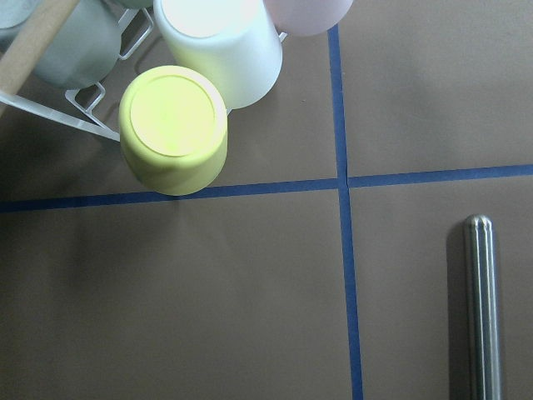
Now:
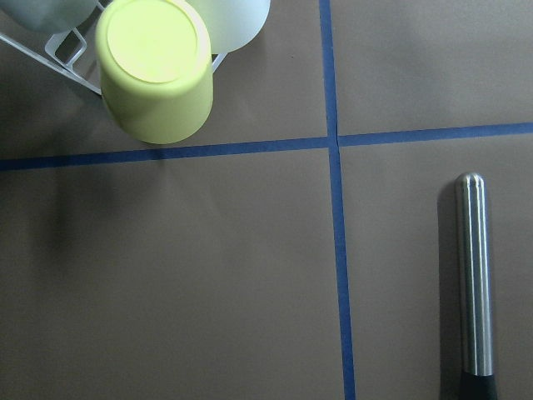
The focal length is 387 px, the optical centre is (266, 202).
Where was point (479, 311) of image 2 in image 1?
[488, 351]
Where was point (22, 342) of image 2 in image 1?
[42, 376]
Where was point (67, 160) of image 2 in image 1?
[86, 201]
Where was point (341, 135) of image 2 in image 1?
[350, 176]
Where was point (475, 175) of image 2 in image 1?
[483, 217]
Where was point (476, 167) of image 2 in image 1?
[485, 208]
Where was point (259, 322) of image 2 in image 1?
[270, 360]
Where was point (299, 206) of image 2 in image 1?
[309, 246]
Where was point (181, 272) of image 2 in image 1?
[194, 310]
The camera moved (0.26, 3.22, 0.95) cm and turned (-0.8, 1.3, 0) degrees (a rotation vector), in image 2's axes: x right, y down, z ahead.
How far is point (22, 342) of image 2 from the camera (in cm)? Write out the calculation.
Match in image 1: (42, 376)
Lens distortion: small
Corrected for the turn = (42, 376) rotated by (0.8, -1.3, 0) degrees = (32, 372)
Parallax in y = 372 - 342 = 30 px
Pixels from centre = 372 - 202 = 170 px
Depth = (focal length * move down - pixels from centre * move ahead) / parallax = (387 * 3.22 - 170 * 0.95) / 30 = (1246.14 - 161.5) / 30 = 1084.64 / 30 = 36.2 cm
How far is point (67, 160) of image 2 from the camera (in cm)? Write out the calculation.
Match in image 1: (86, 201)
Lens distortion: small
Corrected for the turn = (86, 201) rotated by (0.8, -1.3, 0) degrees = (75, 196)
Parallax in y = 196 - 160 = 36 px
Pixels from centre = 196 - 202 = -6 px
Depth = (focal length * move down - pixels from centre * move ahead) / parallax = (387 * 3.22 - (-6) * 0.95) / 36 = (1246.14 - (-5.7)) / 36 = 1251.84 / 36 = 34.8 cm
